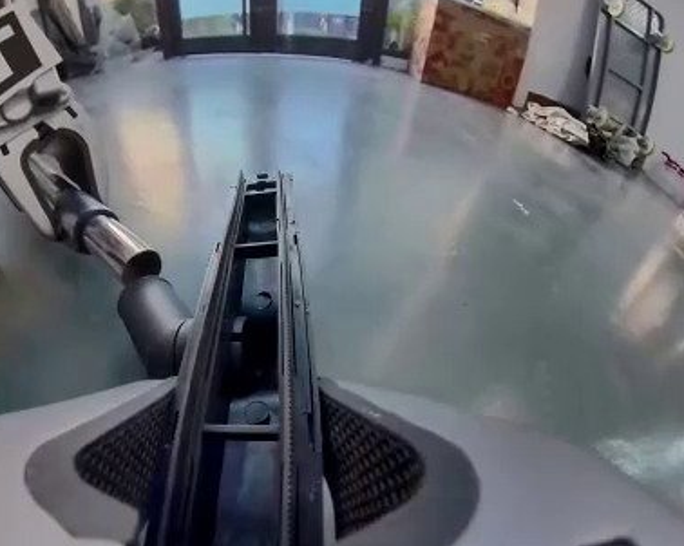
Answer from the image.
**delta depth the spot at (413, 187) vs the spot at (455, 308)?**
About 14.4 cm.

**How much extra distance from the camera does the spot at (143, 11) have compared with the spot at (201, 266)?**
101.6 cm, approximately.

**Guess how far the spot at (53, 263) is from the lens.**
Roughly 16.5 cm.

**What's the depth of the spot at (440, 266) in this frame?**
Roughly 28.3 cm.

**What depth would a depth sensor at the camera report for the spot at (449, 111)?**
Somewhere near 90.1 cm.

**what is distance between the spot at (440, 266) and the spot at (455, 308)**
Just about 5.0 cm.

